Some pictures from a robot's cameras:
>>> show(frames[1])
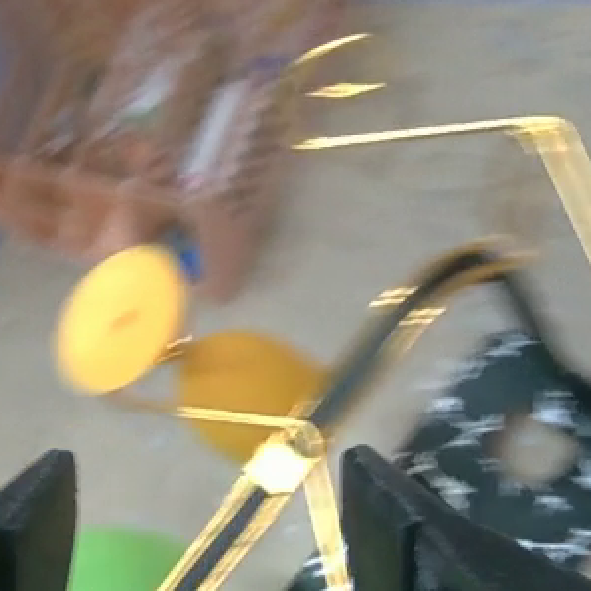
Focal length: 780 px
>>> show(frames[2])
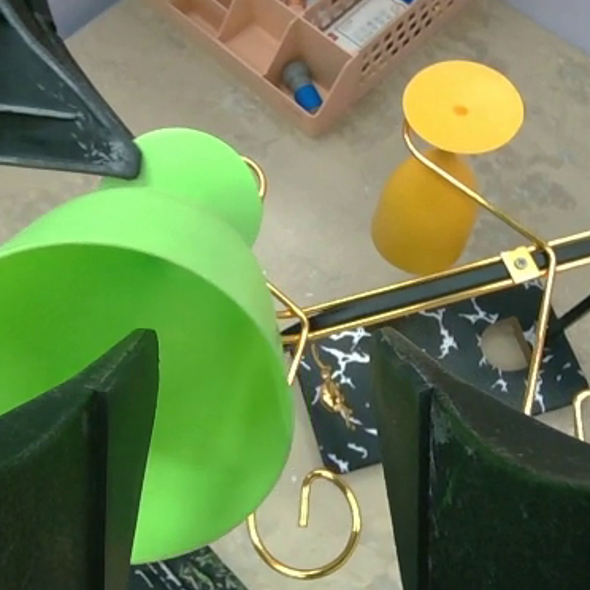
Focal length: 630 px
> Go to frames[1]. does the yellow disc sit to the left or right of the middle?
left
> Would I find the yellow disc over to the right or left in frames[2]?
right
